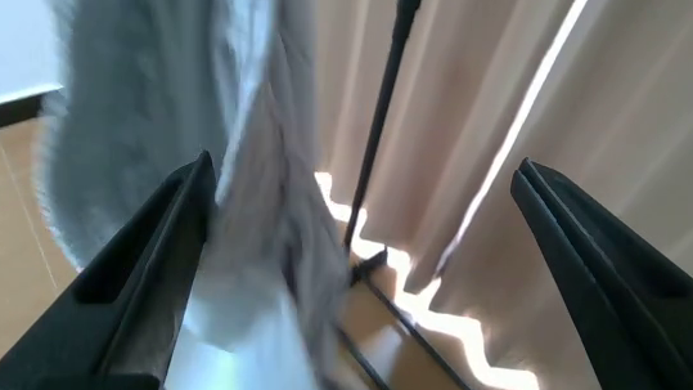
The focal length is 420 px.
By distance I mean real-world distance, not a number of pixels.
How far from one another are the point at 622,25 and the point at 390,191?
61.8cm

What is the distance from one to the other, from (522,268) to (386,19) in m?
0.572

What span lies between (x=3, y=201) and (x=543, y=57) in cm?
150.6

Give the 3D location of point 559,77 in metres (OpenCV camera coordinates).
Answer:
(0.319, -0.176, 0.635)

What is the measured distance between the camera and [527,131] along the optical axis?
0.716 m

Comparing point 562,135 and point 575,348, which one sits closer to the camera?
point 562,135

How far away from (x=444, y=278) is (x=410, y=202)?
0.223m

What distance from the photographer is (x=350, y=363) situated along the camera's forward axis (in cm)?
103.6

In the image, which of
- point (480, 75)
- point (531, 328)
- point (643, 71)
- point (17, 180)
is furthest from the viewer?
point (17, 180)

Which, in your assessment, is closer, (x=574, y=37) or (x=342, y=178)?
(x=574, y=37)

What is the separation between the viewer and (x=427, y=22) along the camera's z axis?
0.761 m

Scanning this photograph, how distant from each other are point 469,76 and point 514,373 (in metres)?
0.738

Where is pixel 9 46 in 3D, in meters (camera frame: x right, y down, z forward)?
(-1.117, -0.490, 1.344)

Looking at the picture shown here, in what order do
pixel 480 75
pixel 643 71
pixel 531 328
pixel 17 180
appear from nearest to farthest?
pixel 643 71, pixel 480 75, pixel 531 328, pixel 17 180

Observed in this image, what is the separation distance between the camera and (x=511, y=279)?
922 mm

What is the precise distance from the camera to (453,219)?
956 millimetres

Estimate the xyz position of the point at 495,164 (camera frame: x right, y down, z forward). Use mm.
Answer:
(278, -58, 796)

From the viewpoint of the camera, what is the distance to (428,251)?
1.074 metres

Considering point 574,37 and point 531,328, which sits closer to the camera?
point 574,37

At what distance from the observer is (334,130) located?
1152 mm

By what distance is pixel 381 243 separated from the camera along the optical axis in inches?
48.10

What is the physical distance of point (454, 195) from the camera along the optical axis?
914 millimetres

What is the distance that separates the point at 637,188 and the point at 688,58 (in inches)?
7.73
